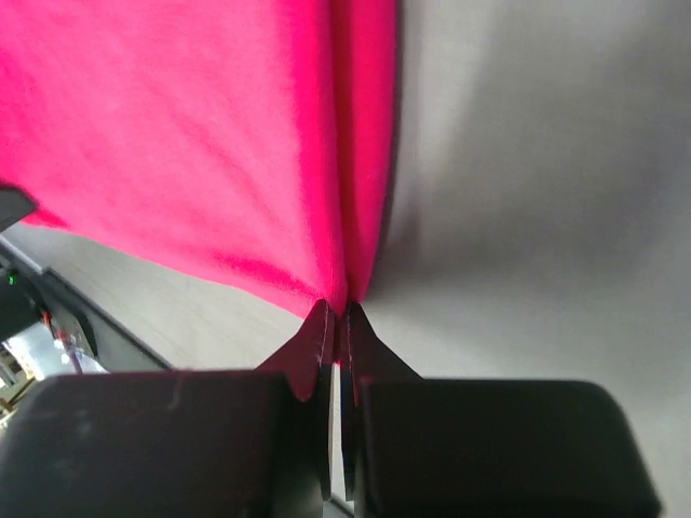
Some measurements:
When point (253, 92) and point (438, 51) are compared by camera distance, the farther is point (253, 92).
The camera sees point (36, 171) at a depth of 21.4 cm.
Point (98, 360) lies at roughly 44.4 cm from the camera.
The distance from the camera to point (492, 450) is 3.1 cm.
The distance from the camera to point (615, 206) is 9.3 cm.
